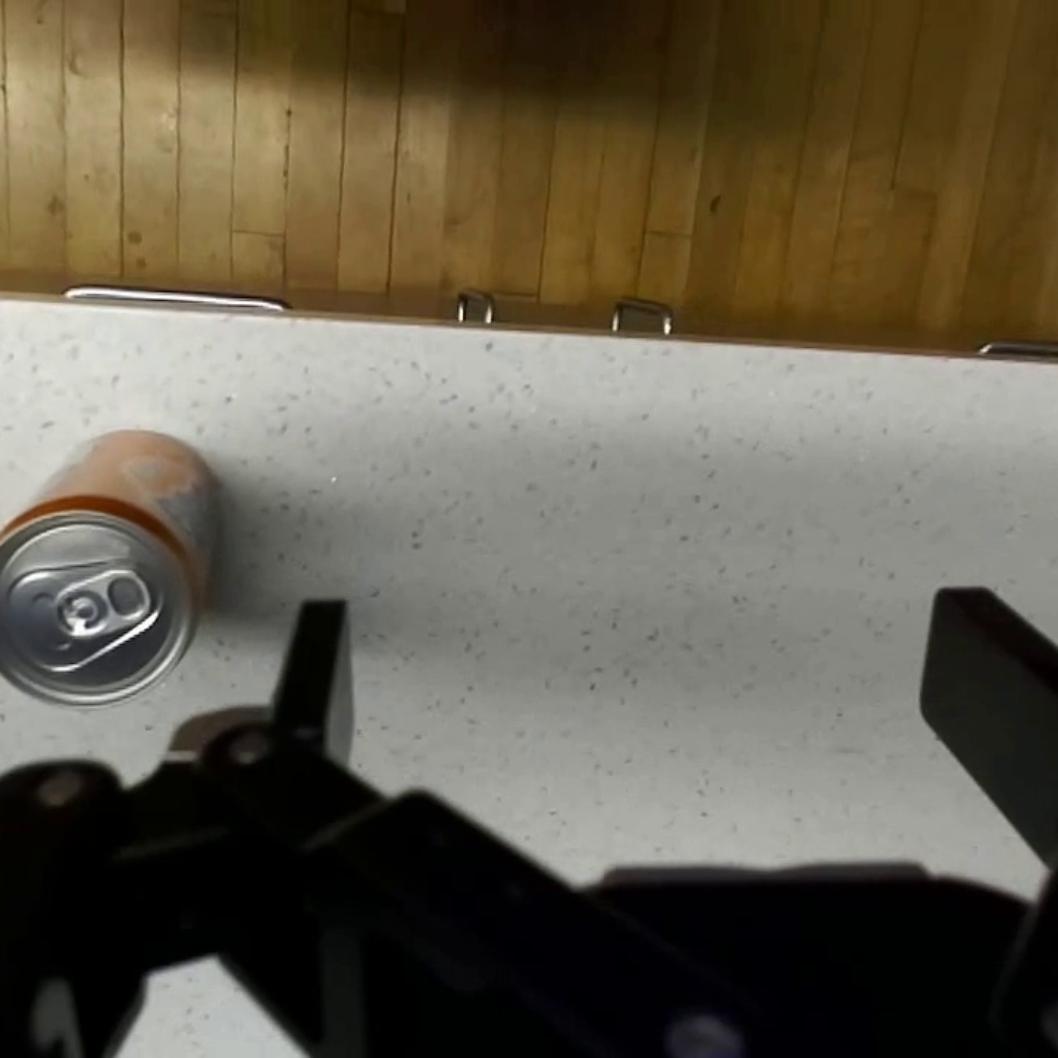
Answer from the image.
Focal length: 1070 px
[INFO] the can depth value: 27.1 cm.
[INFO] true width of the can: 5.2 cm.
